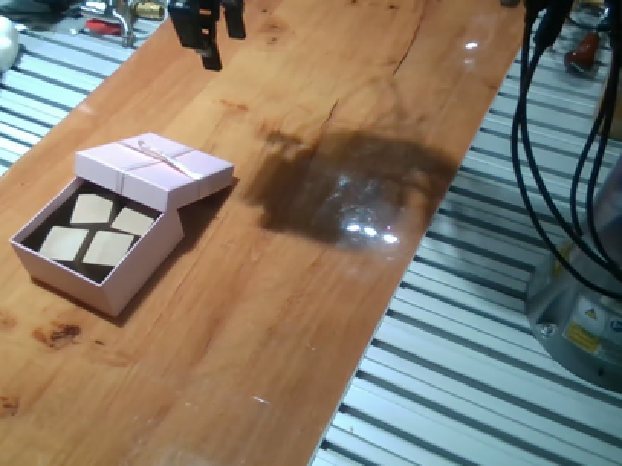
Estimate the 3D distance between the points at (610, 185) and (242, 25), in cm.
45.2
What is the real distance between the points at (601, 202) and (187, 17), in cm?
46.1
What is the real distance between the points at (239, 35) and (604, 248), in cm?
48.1
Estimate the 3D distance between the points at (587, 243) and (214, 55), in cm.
45.0
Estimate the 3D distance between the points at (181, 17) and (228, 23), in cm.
12.1
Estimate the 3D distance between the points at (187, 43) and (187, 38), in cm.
0.5
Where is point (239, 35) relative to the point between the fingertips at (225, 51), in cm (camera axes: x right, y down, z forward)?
1.5, -2.2, 1.6
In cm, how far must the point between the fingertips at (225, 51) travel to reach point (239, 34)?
3.1
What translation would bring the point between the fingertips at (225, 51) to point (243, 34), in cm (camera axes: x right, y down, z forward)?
2.1, -2.3, 1.2
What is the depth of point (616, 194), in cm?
68.5
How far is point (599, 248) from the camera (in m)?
0.688
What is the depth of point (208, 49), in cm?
79.0
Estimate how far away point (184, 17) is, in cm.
73.6
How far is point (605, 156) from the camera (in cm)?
71.6
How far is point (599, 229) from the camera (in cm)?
68.9
